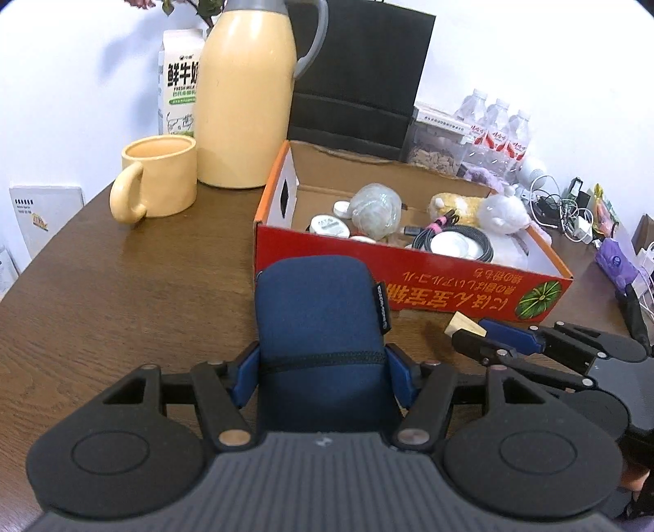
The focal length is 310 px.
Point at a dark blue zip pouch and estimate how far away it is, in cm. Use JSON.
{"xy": [321, 319], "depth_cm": 14.2}
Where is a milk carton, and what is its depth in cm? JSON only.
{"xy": [178, 86], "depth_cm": 38.0}
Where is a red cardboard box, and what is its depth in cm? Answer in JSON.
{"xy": [413, 287], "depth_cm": 24.9}
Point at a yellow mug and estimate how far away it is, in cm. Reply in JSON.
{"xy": [157, 184], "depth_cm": 29.6}
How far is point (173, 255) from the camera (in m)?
0.277
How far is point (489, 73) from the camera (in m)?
0.492
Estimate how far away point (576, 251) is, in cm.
52.8
